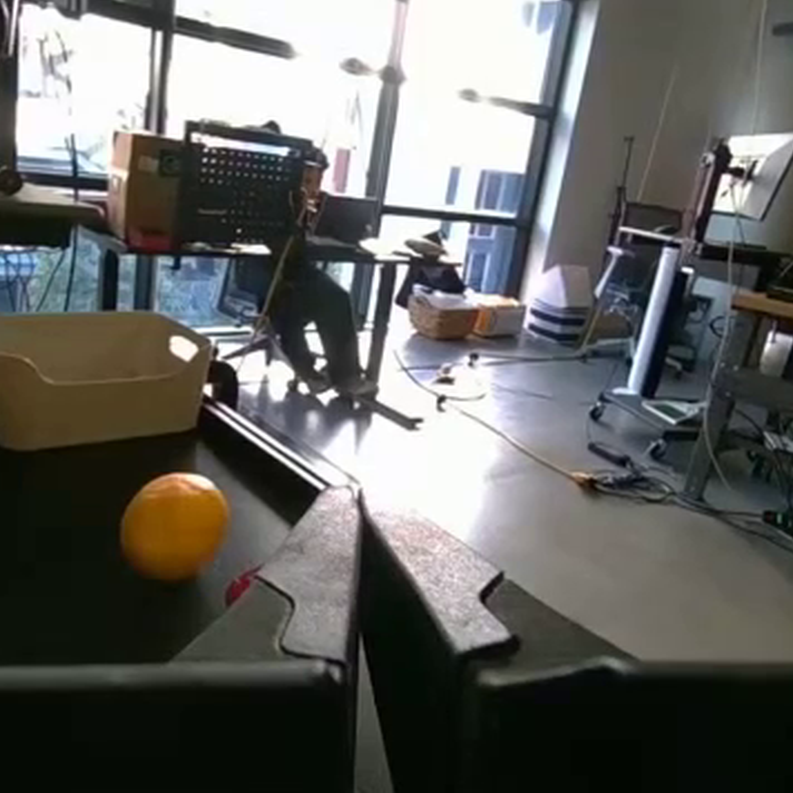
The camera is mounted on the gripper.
the round yellow-orange fruit at 179,511, width
Report lengths in cm. Answer in JSON.
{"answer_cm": 6.5}

What distance separates the round yellow-orange fruit at 179,511 from the camera in cm? Answer in JSON.
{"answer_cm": 40.2}

